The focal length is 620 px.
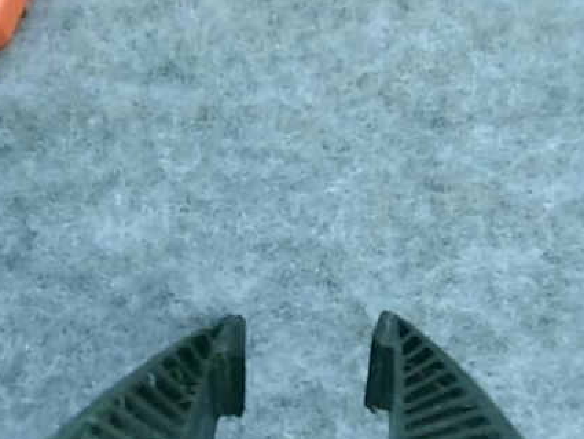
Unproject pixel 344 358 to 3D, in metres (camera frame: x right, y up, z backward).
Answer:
(0.012, -0.032, -0.144)

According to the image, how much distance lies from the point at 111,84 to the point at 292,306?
0.076 m

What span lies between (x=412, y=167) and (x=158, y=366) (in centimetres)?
8.1

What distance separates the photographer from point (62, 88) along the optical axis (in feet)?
0.541

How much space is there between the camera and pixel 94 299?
150mm

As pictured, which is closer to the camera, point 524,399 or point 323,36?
point 524,399

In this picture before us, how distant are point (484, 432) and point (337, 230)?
69 mm

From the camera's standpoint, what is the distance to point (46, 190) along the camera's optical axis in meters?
0.158

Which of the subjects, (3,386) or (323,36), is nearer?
(3,386)

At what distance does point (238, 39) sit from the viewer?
16.7 centimetres

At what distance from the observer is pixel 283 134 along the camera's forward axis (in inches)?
6.26

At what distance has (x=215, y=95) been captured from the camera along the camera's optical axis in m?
0.163

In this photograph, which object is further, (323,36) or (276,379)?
(323,36)

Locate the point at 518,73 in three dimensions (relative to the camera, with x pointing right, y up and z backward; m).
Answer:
(0.058, 0.038, -0.161)

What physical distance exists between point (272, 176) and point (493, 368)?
0.227 ft

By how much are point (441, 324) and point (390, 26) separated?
79 mm

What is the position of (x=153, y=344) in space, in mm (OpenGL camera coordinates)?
(-33, -30, -147)

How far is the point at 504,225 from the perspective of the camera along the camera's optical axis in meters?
0.151

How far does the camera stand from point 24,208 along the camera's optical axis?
0.157 m

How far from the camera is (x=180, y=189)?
0.513 ft
